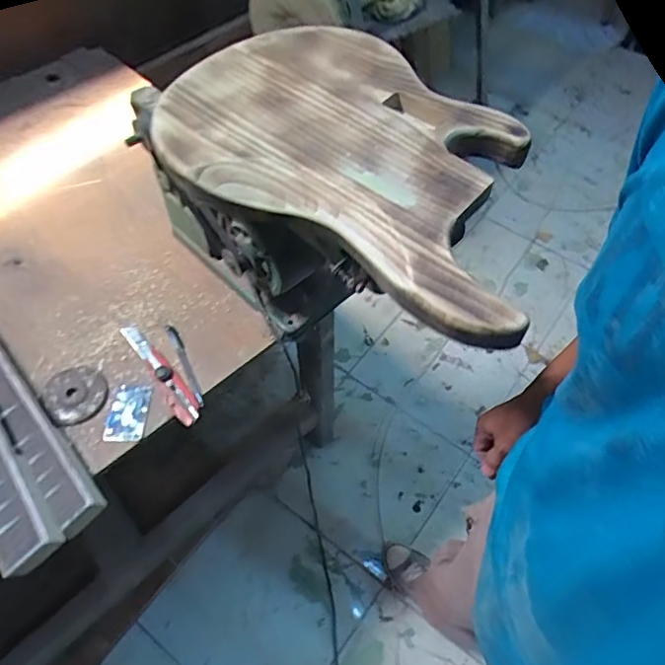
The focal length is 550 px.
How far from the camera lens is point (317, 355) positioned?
111.4 cm

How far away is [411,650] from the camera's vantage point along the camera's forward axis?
3.923ft

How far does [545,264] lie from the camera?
1.74 meters

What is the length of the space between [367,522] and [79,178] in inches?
38.41

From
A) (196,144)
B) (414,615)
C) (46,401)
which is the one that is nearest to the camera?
(196,144)

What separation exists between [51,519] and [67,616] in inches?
23.54

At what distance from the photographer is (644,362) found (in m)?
0.26

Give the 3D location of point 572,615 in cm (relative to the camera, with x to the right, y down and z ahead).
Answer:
(14.0, 16.5, 32.3)

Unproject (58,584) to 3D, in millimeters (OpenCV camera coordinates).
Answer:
(-610, 561, 1230)

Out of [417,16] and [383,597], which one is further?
[417,16]

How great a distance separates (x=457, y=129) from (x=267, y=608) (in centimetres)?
108.5

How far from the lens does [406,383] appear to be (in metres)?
1.54

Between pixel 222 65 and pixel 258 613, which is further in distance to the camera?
pixel 258 613

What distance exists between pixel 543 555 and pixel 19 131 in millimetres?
1135

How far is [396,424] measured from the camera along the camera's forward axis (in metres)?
1.48

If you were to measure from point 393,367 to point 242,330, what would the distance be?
0.82 meters

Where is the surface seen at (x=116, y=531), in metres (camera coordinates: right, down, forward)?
(-0.438, 0.404, 1.122)

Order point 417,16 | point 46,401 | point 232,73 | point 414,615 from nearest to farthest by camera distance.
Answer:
1. point 232,73
2. point 46,401
3. point 414,615
4. point 417,16

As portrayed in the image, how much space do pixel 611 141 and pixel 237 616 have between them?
1984mm

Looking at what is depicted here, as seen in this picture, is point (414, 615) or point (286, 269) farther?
point (414, 615)

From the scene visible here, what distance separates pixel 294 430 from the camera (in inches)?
51.13

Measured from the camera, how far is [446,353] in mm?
1566

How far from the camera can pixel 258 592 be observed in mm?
1241
